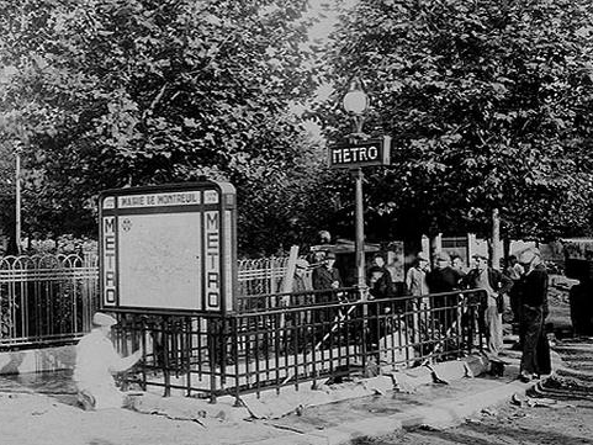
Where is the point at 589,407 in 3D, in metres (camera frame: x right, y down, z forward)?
(3.02, 1.91, 9.69)

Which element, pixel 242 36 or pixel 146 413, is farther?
pixel 242 36

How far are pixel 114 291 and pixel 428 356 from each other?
397cm

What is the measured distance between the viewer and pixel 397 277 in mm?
22137

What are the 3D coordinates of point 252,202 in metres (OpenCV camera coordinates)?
(-0.79, -0.35, 16.07)

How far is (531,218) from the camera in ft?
60.3

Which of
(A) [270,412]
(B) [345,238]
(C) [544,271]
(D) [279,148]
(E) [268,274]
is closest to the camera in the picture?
(A) [270,412]

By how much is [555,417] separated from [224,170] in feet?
18.4

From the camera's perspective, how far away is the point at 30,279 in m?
12.8

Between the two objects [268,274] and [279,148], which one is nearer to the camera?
[279,148]

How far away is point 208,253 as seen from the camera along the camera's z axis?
28.3ft

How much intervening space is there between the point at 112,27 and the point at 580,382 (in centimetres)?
721

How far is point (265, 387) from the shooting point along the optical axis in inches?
354

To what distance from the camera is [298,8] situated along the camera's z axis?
11873mm

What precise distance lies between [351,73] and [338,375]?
524cm

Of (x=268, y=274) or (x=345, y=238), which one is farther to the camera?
(x=345, y=238)

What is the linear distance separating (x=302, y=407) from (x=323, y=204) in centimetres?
1638

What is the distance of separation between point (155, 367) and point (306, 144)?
6.19 metres

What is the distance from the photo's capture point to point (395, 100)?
47.3 feet

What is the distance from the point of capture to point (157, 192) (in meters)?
9.02

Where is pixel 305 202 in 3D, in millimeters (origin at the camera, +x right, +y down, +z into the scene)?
(252, -593, 27499)

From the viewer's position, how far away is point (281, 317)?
9.48m

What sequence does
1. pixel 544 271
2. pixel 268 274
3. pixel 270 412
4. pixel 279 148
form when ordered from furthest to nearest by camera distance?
pixel 268 274 → pixel 279 148 → pixel 544 271 → pixel 270 412
